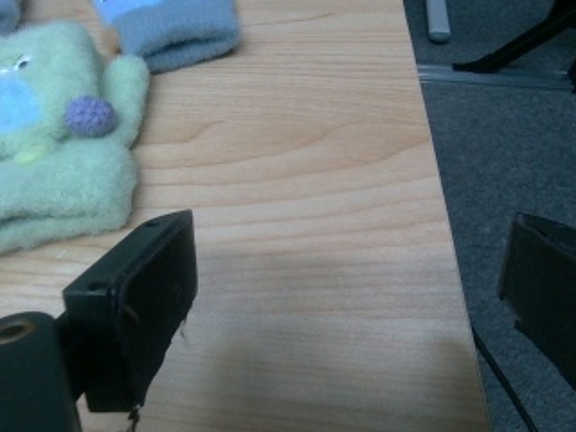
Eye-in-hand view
**What is the Euclidean distance between point (431, 171) and the faced mitten at (27, 143) in centimeters? Number only.**
14.7

**What is the Euclidean distance between point (528, 305) and point (359, 326) in centimeters? Number only.**
4.8

**What is the Euclidean distance between point (416, 211) and point (49, 45) in centimeters? Number only.**
16.1

**What is the Euclidean distance between point (564, 337) and point (251, 281) in centimeters? Number only.**
8.4

**Need to know if the faced mitten at (27, 143) is further from the camera than point (359, 326).**
yes

**Which is farther away in this picture, point (49, 45) or point (251, 281)?**
point (49, 45)

**Distance of point (528, 305) from the lens in centimeters? Number only.**
7.9

